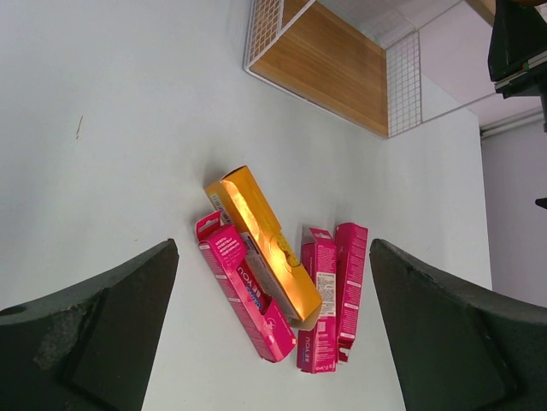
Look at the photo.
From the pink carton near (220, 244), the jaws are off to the right as seen in the photo.
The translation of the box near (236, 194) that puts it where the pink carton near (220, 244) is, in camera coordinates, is 16 mm left, 52 mm down and 3 mm back.
